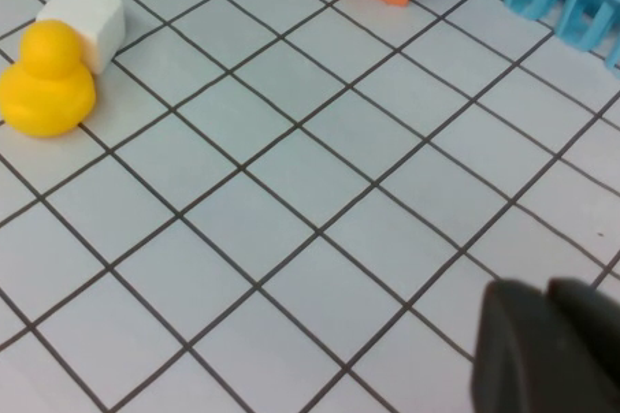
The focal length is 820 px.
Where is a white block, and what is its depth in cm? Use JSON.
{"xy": [92, 11], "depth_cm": 41.6}
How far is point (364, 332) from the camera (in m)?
0.33
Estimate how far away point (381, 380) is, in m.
0.32
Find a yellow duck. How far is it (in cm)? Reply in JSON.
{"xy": [45, 93], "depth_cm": 38.5}
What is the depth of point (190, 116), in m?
0.41
